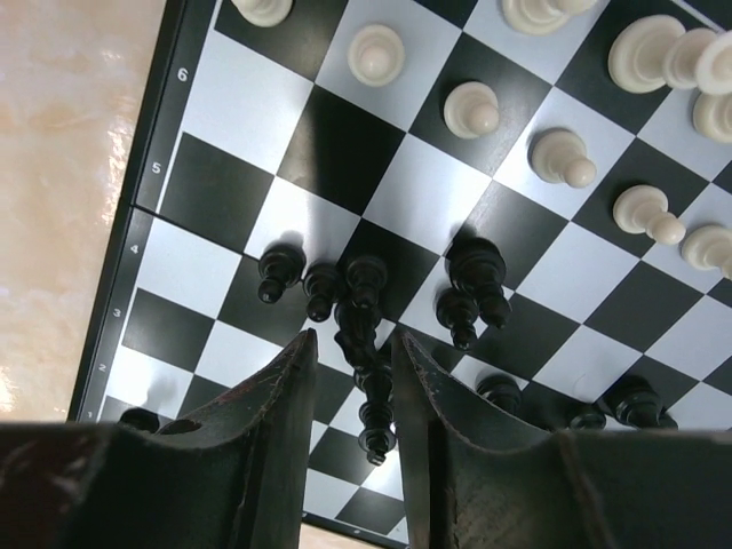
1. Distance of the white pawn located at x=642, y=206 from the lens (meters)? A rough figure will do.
0.14m from the camera.
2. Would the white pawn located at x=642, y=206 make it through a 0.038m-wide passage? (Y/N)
Y.
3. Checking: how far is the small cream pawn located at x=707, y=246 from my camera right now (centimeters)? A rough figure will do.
The depth is 15cm.
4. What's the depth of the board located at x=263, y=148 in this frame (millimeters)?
142mm.
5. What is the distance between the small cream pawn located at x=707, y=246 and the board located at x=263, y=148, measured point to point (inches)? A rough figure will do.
It comes to 6in.
